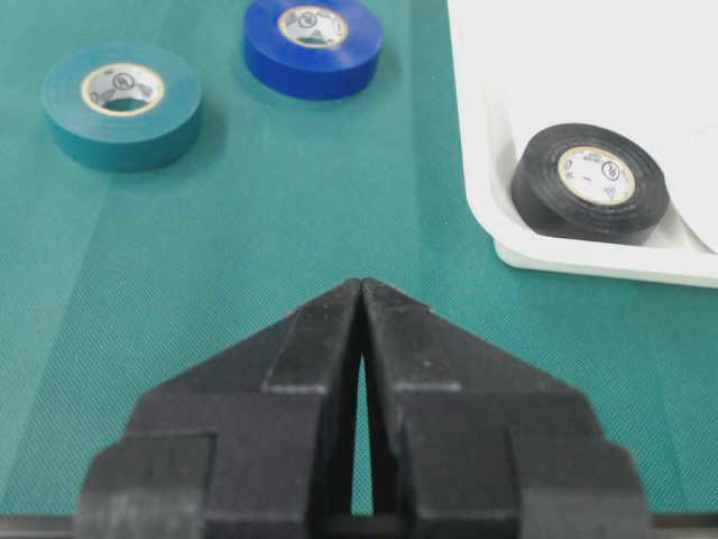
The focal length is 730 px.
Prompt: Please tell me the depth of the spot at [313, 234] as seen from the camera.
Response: About 33.0 centimeters.

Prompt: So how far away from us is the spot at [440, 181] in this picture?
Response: About 36.2 centimeters.

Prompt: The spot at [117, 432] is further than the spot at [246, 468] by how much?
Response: About 18.2 centimeters.

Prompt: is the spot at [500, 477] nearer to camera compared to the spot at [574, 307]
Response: Yes.

